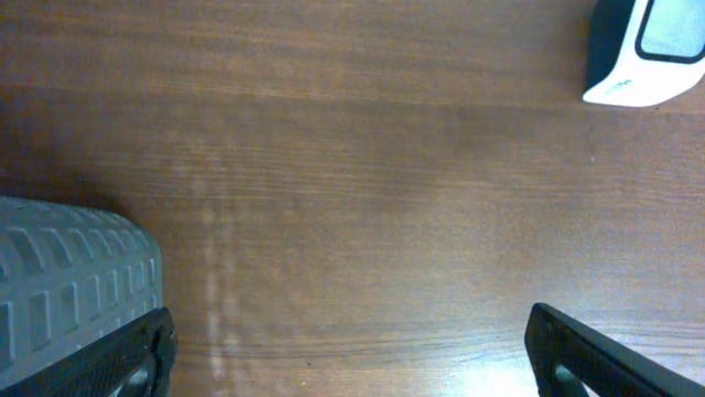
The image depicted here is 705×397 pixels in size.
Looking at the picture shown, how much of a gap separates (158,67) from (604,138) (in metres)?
0.490

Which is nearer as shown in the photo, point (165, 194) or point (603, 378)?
point (603, 378)

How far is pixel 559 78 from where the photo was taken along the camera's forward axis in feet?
1.304

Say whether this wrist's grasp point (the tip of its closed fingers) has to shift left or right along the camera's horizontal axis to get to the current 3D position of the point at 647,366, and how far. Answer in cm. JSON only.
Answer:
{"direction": "right", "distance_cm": 5.5}

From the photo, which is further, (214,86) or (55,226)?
(214,86)

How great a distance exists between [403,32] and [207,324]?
36.9cm

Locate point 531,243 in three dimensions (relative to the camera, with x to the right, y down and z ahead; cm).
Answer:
(19.4, 4.8, 39.0)

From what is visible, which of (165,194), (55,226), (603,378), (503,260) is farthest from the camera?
(503,260)

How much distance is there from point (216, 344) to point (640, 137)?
1.696ft

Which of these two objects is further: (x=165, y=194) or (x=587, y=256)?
(x=587, y=256)

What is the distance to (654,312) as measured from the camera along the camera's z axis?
39.9 centimetres

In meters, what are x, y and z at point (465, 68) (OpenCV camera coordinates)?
(0.122, -0.143, 0.389)

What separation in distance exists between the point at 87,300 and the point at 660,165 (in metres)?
0.554

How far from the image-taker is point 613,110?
0.401 meters

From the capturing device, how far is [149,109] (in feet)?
1.190

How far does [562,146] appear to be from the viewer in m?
0.396

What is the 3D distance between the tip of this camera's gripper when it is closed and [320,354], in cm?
30.4

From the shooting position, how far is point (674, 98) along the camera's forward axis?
1.338 ft

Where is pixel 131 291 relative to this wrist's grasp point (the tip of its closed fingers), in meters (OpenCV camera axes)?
(-0.169, 0.037, 0.176)

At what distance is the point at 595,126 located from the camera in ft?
1.310

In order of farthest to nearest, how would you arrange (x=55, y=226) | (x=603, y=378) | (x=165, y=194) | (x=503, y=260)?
(x=503, y=260)
(x=165, y=194)
(x=55, y=226)
(x=603, y=378)

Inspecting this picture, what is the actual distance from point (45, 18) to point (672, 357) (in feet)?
2.499

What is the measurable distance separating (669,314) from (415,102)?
374mm

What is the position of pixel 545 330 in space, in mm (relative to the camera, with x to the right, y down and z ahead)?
(47, 32, 86)

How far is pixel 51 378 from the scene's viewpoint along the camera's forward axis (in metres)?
0.060

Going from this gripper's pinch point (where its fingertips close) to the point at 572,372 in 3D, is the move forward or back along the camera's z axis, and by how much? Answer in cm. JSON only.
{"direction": "back", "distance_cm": 1.8}

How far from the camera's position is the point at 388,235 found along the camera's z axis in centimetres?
37.8
